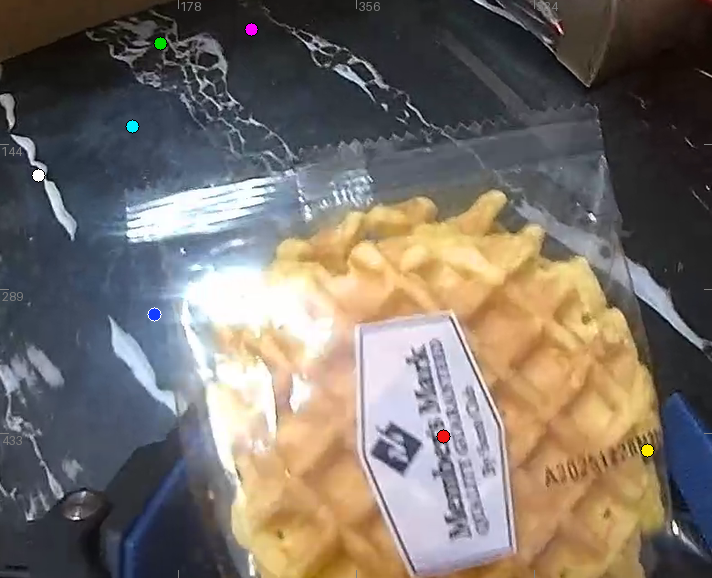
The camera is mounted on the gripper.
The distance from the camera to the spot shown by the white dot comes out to 16.4cm.
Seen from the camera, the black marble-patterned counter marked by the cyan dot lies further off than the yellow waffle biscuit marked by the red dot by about 8.2cm.
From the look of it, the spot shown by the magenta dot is 17.7cm from the camera.
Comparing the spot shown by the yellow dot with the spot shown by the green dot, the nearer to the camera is the spot shown by the yellow dot.
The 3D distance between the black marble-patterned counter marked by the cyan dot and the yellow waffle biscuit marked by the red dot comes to 13.9cm.
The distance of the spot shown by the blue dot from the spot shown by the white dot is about 7.5cm.
